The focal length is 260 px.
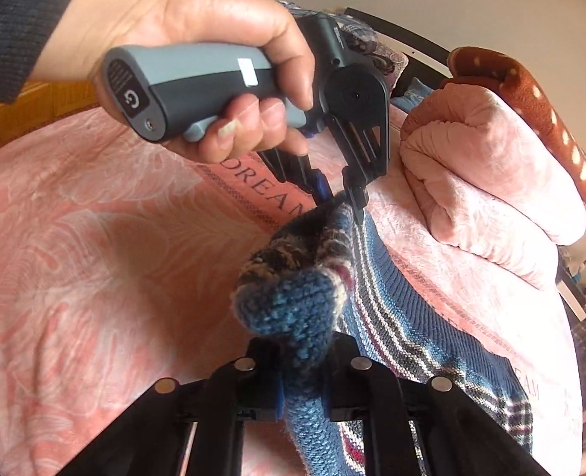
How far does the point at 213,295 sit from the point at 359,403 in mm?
219

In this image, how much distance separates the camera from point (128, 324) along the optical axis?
20.1 cm

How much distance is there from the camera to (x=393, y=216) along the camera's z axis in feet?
1.639

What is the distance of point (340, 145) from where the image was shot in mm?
195

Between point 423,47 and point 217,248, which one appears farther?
point 423,47

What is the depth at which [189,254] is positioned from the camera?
0.928ft

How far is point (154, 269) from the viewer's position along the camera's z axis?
0.252 meters

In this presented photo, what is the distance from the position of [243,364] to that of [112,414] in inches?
7.11

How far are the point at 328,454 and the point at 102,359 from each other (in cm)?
19.9

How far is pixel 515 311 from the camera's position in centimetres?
43.5

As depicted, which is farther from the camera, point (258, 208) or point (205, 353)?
point (258, 208)

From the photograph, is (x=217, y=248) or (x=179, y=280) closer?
(x=179, y=280)

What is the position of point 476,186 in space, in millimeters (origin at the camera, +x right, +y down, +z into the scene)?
(402, -118, 466)

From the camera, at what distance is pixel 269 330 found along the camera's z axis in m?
0.083

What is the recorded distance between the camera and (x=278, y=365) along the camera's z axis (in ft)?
0.270

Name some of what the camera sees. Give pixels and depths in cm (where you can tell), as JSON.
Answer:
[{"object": "rolled pink quilt", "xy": [485, 177], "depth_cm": 42.4}, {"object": "pink bedspread", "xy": [66, 262]}, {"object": "brown dotted blanket", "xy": [532, 100]}]

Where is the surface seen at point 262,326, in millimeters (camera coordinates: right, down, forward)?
(-10, 29, 83)

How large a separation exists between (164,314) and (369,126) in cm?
24.1
